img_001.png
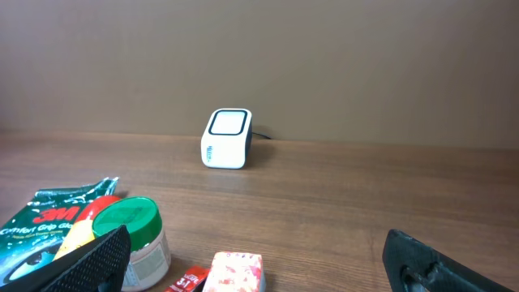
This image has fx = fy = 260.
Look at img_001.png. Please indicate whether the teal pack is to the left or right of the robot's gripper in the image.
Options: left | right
left
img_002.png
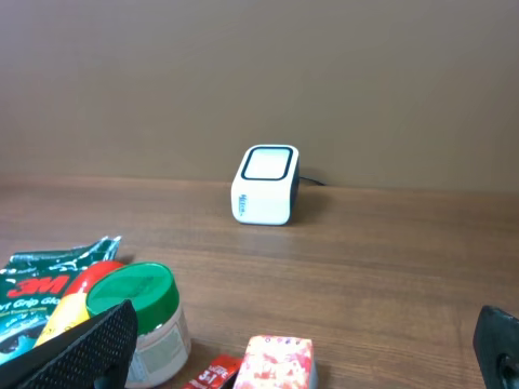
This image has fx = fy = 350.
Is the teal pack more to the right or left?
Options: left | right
left
